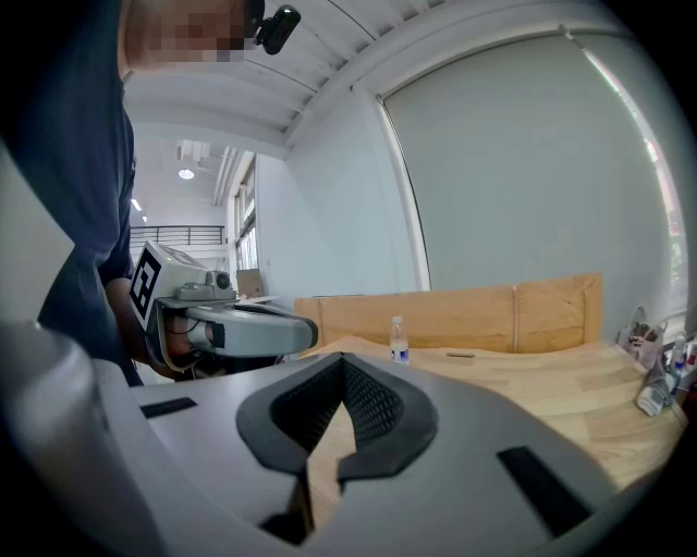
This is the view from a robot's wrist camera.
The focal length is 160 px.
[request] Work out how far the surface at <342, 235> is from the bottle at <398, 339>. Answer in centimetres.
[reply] That's roughly 89.1 centimetres.
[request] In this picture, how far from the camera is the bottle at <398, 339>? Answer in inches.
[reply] Its depth is about 22.0 inches.
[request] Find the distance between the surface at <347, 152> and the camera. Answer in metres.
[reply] I'd estimate 1.119 metres.
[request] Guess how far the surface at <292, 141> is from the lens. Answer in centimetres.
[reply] Its depth is about 159.3 centimetres.
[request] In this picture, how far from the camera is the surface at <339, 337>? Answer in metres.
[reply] Roughly 1.208 metres from the viewpoint.
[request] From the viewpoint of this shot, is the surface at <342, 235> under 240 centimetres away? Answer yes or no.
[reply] yes
